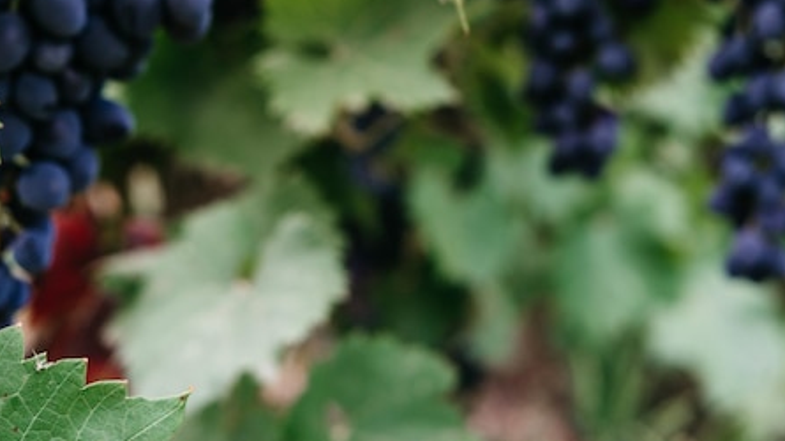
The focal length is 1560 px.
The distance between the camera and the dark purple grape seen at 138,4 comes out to 15.6 inches.
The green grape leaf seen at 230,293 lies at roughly 22.0 inches from the camera.
